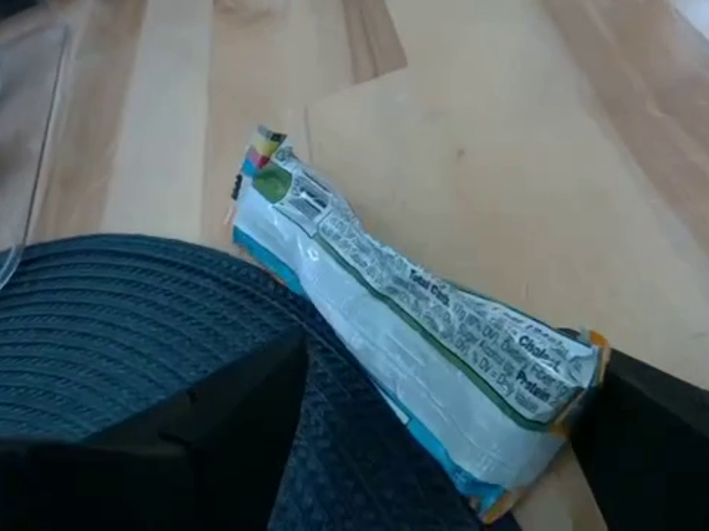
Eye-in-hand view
**Along the optical axis, what's the offset from the surface at (706, 413) to the surface at (223, 157), in cm? Round it. Spell it out.**
twelve centimetres

**Taking depth into account, what's the distance between the surface at (706, 413) and the surface at (254, 208), in cm? Round it. Spell it out.**
eleven centimetres

**The surface at (625, 404) — depth, in cm? Round it. Spell it out.**
seven centimetres

**Depth of the surface at (502, 182) from the viewer, in cm? Round it. Spell it out.**
fourteen centimetres

**In terms of depth, which comes first from the camera: the surface at (389, 121) or the surface at (254, 208)?**
the surface at (254, 208)

